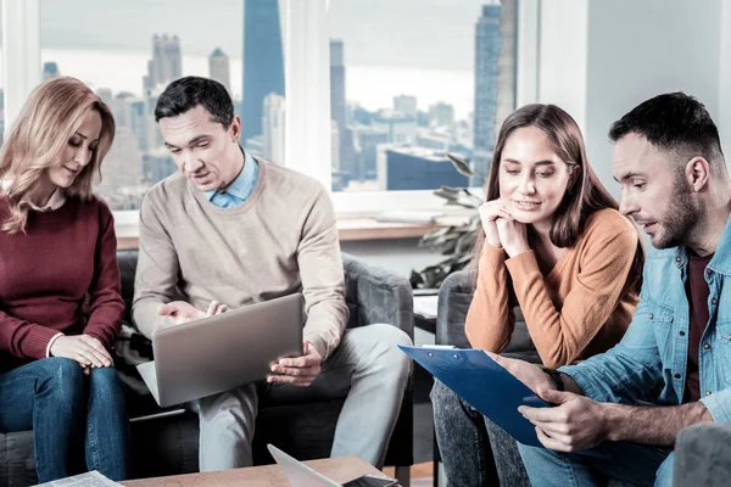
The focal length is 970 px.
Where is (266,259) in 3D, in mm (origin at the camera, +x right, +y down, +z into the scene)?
(-280, 46, 2738)

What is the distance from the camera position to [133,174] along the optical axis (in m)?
3.52

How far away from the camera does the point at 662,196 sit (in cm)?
185

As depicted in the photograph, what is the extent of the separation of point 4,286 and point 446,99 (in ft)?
6.54

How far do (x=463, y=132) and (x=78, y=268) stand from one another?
1848 mm

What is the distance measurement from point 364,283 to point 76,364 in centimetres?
88

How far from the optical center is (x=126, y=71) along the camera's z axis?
3.47m

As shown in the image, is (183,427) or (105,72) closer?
(183,427)

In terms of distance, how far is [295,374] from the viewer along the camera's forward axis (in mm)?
2393

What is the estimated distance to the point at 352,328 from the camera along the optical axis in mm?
2891

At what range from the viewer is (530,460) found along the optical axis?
78.7 inches

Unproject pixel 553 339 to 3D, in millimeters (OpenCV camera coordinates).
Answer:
(432, 219, 2227)

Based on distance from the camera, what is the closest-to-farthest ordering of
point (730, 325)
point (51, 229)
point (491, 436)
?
point (730, 325)
point (491, 436)
point (51, 229)

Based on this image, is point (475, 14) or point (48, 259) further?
point (475, 14)

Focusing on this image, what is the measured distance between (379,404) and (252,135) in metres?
1.46

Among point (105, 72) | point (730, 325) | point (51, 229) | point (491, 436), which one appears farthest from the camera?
point (105, 72)

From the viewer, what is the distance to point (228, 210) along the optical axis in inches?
108

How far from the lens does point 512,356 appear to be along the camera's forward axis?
2.52 metres

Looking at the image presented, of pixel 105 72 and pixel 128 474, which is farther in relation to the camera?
pixel 105 72

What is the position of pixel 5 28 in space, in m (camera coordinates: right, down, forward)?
(-1.21, -0.72, 3.27)

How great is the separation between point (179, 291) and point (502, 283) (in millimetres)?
953

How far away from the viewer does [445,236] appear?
350cm

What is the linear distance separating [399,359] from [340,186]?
136 cm
